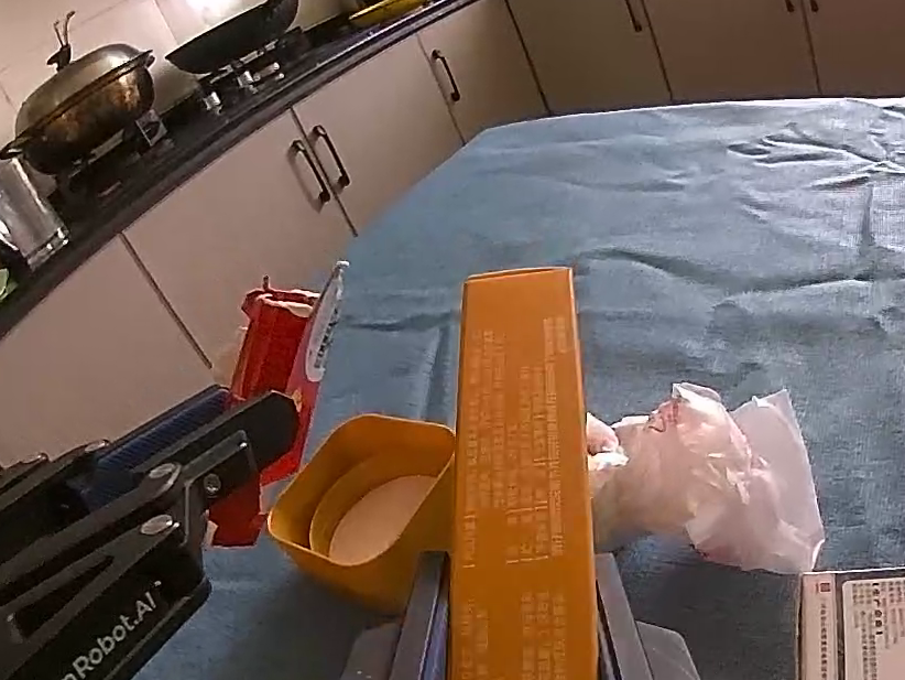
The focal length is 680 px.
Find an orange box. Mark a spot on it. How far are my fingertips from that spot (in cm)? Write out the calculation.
Where the fingertips would meet: pixel (514, 579), depth ≈ 12.9 cm
Orange box: pixel (523, 661), depth ≈ 9.3 cm
Forward = object depth − fingertip depth = 9.3 − 12.9 = -3.6 cm
Right of the fingertips ≈ 0.1 cm
Down from the fingertips ≈ 0.2 cm
Total distance = √(forward² + right² + down²) = √((-3.6)² + 0.1² + 0.2²) = 3.6 cm
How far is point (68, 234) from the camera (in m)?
0.838
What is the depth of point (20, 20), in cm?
101.7
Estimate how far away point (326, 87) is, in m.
1.137
